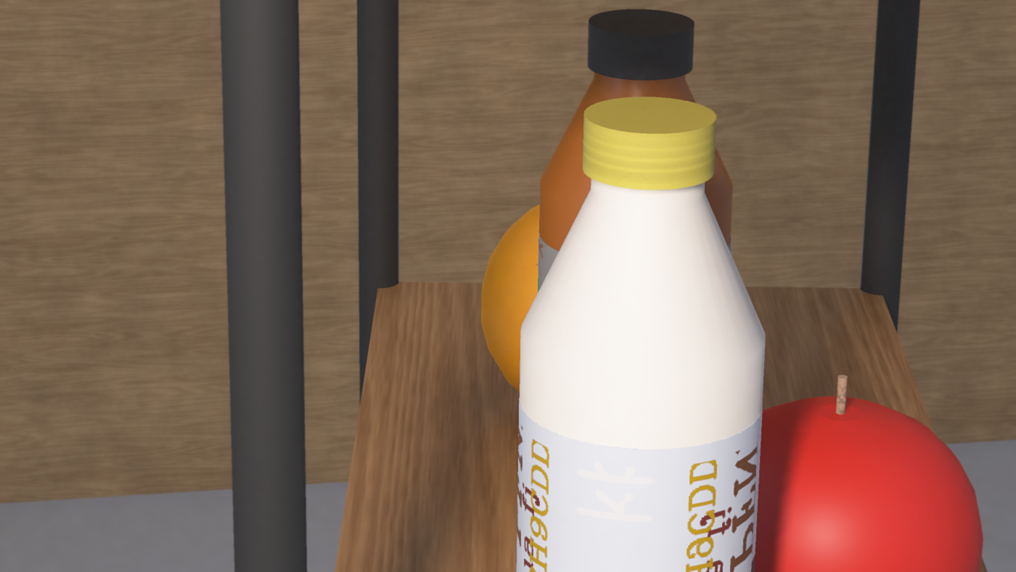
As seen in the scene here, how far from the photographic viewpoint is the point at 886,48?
3.103ft

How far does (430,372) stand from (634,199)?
33.0 cm

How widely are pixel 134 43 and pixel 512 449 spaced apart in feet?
8.36

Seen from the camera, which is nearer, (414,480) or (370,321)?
(414,480)

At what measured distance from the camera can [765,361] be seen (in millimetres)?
912

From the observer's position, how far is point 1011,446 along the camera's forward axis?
12.211 feet

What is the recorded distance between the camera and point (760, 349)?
0.59 m

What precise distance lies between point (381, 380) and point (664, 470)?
318 mm

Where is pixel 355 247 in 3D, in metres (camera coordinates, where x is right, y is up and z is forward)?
(-0.205, 0.051, 3.460)

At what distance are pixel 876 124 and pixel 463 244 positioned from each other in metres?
2.54

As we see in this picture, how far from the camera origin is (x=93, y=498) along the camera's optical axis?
11.525ft

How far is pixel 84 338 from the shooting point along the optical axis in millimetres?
3435

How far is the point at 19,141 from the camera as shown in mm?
3327

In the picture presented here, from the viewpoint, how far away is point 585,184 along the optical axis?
0.73 meters

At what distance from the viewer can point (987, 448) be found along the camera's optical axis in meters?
3.71

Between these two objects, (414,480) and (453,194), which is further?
(453,194)

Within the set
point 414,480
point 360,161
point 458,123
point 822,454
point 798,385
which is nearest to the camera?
point 822,454

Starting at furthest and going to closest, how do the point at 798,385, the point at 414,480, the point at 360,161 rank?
the point at 360,161, the point at 798,385, the point at 414,480

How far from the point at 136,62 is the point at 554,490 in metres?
2.79

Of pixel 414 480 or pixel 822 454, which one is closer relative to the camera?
pixel 822 454

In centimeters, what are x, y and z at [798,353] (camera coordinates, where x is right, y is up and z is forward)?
(10.4, -2.4, 91.9)

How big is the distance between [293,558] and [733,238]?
3039mm

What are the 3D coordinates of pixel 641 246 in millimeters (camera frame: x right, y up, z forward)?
(30, 9, 577)
